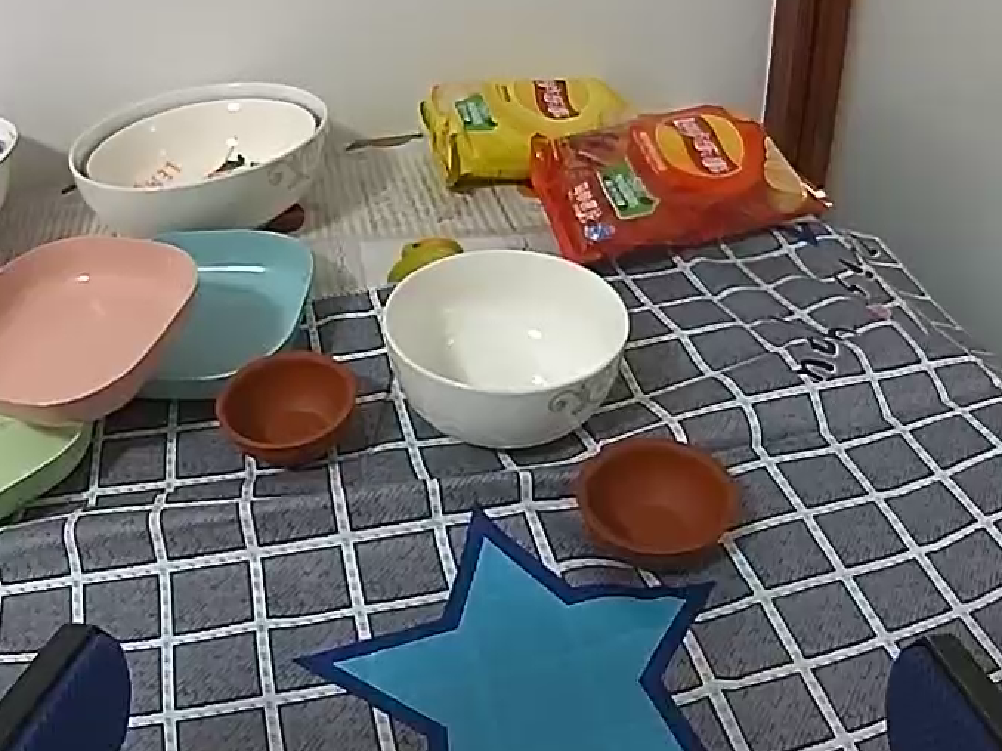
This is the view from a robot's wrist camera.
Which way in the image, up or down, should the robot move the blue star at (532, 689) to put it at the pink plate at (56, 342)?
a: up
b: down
a
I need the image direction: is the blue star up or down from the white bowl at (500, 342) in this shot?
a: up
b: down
b
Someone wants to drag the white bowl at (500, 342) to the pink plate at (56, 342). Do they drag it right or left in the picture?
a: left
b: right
a
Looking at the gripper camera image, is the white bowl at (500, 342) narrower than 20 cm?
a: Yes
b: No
a
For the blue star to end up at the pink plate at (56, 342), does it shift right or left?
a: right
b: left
b
